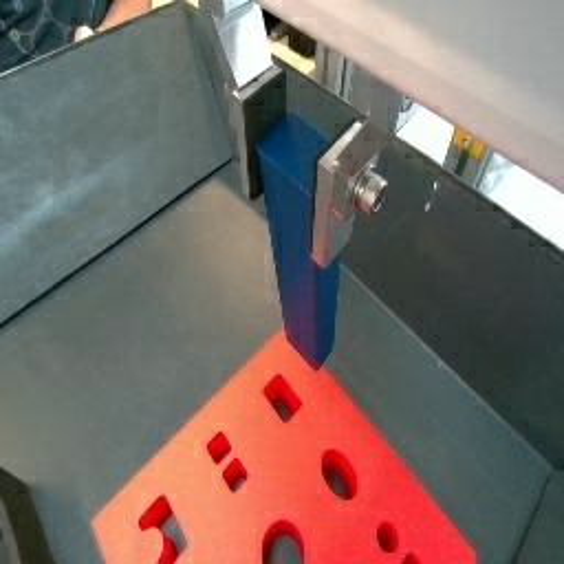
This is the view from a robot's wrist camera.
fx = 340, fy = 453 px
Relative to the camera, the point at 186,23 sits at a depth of 56.8 centimetres.
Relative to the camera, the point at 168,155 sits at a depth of 54.7 centimetres.
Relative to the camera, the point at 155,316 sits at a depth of 44.8 centimetres.
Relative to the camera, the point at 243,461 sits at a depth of 31.5 centimetres.
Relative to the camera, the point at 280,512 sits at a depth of 29.5 centimetres.
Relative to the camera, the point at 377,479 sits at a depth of 30.7 centimetres.
